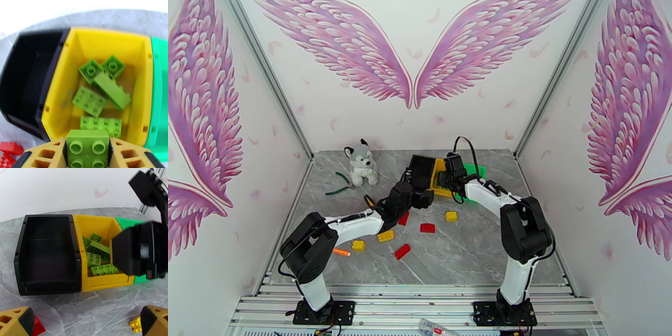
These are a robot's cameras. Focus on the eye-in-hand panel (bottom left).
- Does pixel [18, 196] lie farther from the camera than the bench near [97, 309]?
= Yes
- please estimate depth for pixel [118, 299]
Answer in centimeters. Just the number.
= 26.3
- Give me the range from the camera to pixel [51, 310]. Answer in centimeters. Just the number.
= 22.3
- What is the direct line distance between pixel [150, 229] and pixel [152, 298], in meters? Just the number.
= 0.245
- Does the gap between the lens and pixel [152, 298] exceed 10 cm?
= Yes
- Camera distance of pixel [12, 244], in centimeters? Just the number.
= 30.7
